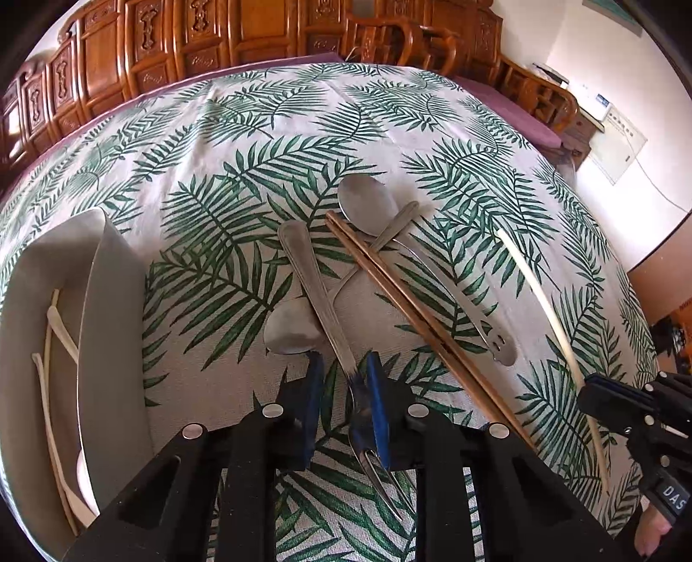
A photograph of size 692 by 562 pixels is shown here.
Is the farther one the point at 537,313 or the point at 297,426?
the point at 537,313

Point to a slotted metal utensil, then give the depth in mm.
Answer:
[485, 329], 148 mm

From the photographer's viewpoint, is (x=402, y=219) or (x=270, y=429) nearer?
(x=270, y=429)

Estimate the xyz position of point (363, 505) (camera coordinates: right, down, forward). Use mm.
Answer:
(9, 103, 99)

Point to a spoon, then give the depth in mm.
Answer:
(288, 331), 129 mm

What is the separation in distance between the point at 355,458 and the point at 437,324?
0.086 meters

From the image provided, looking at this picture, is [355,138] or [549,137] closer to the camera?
[355,138]

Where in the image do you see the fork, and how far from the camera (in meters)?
(322, 311), 0.143 meters

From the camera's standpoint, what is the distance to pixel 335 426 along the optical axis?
117 mm

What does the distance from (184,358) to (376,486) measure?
120 millimetres

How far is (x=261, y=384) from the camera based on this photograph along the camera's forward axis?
122mm

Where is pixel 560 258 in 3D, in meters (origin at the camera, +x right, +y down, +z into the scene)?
(0.208, -0.035, 0.194)

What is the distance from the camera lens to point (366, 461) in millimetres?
111

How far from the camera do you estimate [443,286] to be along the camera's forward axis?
160 millimetres

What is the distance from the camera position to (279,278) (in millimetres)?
151

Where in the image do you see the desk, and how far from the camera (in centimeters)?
(260, 143), 21.4 centimeters

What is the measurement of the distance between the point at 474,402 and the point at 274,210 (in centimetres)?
17.7

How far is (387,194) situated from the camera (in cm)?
17.6

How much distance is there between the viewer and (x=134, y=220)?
16.0 cm

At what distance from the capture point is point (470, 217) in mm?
196

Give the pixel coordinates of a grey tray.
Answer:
[108, 311]

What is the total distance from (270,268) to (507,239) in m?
0.184
